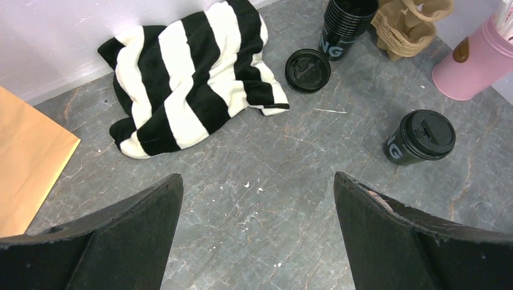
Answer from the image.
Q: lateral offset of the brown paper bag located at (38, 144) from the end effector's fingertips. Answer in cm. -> left 33.4
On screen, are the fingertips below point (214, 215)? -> No.
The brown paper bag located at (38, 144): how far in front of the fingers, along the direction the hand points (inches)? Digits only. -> 6.8
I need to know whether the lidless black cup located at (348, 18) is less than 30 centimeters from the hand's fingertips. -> No.
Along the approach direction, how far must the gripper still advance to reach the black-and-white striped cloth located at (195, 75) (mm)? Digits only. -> 317
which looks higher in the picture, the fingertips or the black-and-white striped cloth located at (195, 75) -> The black-and-white striped cloth located at (195, 75).
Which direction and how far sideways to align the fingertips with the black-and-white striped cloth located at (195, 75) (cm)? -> left 11.4
